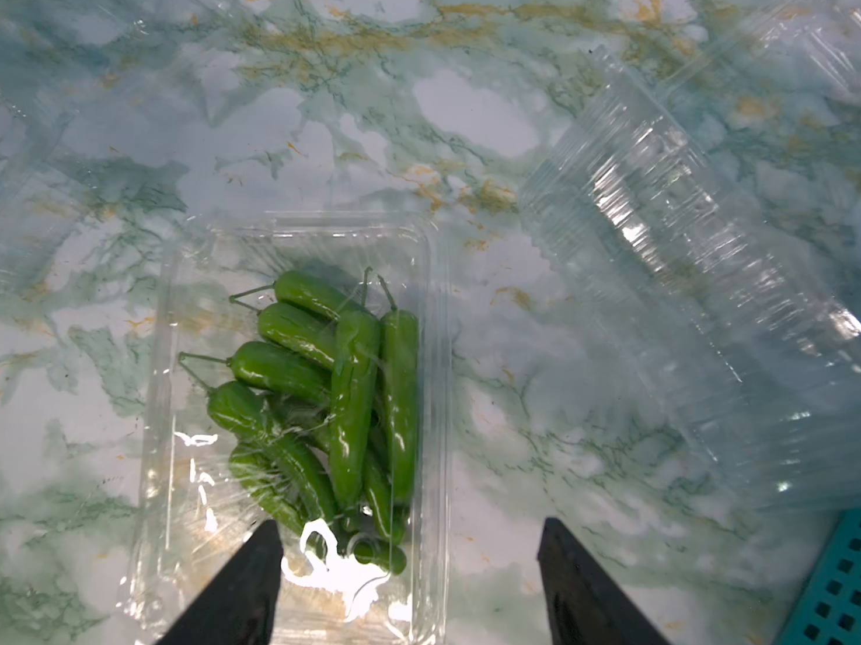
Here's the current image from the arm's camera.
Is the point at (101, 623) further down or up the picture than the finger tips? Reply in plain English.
In the picture, the point at (101, 623) appears further down.

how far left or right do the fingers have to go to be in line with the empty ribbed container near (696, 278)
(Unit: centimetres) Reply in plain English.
The left/right displacement of the empty ribbed container near (696, 278) relative to the tool tip is 16.9 centimetres right.

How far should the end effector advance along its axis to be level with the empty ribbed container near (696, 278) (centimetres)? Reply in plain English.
The forward distance from the fingertips along the approach axis to the empty ribbed container near (696, 278) is 14.9 centimetres.

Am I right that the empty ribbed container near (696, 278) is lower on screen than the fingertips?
No.

